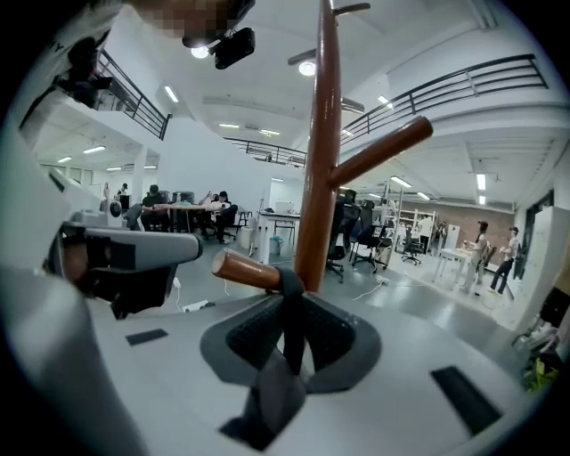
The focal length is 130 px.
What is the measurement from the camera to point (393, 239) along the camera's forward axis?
252.9cm

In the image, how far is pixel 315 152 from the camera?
11.6 cm

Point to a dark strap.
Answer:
(282,356)

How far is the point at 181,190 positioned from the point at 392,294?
5404 millimetres

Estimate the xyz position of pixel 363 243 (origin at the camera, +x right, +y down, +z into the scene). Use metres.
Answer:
(1.432, 0.318, 2.324)

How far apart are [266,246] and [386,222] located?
8.717ft

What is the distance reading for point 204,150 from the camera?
3.65 m

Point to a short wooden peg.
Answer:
(243, 267)

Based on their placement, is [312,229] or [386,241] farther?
[386,241]

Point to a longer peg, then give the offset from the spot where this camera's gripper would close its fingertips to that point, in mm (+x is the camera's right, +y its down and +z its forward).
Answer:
[383,146], offset (79, -114, -26)

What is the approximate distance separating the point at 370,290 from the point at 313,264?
1.95 m

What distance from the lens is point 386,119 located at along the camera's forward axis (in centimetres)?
220.7

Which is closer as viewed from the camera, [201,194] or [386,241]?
[386,241]

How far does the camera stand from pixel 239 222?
146.25 inches

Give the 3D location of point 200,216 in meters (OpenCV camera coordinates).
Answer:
(-1.956, -0.221, 2.735)

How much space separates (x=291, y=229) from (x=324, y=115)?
11.430 ft

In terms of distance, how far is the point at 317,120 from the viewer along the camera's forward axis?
0.370ft

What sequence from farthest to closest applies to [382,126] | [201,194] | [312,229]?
[201,194], [382,126], [312,229]

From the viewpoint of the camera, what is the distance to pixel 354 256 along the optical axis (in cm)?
278.2

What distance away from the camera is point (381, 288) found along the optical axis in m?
1.60
